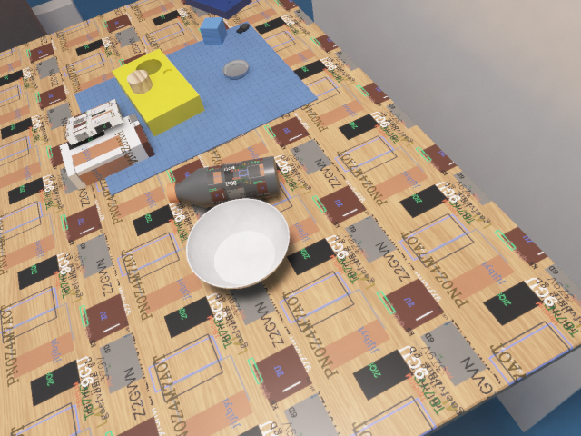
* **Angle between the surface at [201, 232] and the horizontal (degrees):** 62
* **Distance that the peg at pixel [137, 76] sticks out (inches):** 0.9
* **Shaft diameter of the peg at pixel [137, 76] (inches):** 1.5
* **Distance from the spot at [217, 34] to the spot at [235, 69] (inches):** 4.0
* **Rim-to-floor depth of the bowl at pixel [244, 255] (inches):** 1.7
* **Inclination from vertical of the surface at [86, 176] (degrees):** 0
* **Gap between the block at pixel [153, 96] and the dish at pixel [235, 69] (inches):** 2.8
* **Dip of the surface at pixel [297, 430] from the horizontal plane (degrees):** 0
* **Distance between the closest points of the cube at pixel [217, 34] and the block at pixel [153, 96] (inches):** 3.6
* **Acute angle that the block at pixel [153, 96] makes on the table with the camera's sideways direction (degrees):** 57
